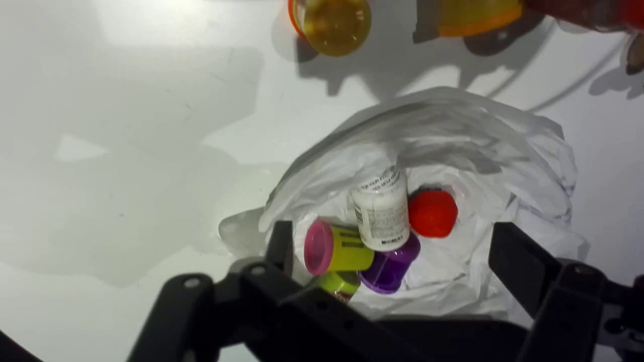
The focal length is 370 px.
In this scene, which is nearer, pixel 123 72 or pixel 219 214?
pixel 123 72

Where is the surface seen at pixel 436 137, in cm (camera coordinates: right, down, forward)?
(8.3, -3.4, 27.1)

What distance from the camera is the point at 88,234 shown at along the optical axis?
0.34 metres

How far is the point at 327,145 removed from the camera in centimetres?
31.7

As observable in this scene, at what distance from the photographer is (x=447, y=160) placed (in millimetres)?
322

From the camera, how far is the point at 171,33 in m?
0.25

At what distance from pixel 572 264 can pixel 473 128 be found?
6.96 inches

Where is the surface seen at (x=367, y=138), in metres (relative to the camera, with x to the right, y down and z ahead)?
(0.031, -0.033, 0.262)

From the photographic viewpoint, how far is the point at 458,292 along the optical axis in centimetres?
42.5

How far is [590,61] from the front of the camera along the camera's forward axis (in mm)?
298

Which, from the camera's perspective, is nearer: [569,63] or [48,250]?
[569,63]

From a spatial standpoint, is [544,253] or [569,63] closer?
[544,253]

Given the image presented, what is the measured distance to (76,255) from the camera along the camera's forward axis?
35.6 centimetres

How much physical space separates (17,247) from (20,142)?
0.12 metres

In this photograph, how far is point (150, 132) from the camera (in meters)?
0.29

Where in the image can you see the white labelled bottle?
(380, 216)

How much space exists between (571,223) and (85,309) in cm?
55.2

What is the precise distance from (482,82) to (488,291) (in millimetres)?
248
